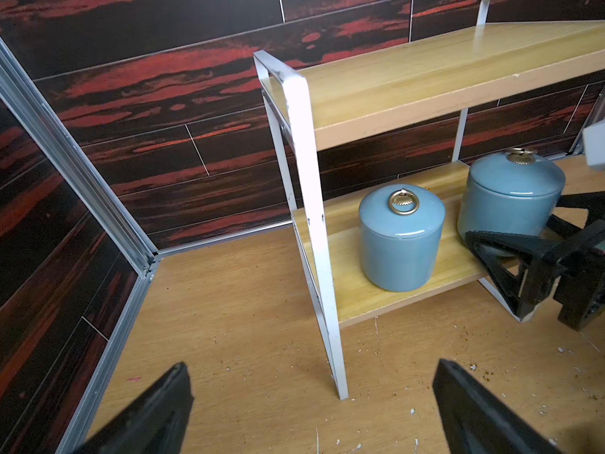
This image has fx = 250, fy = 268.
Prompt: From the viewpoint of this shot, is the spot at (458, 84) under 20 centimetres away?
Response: yes

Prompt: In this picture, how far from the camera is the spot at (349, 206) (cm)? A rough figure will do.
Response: ~37 centimetres

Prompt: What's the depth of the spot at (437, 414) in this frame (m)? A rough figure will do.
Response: ~0.30 metres

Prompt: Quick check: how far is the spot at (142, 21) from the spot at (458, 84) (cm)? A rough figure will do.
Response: ~47 centimetres

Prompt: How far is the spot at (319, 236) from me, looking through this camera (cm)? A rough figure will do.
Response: ~17 centimetres

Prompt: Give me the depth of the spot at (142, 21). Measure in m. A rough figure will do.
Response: ~0.40 metres

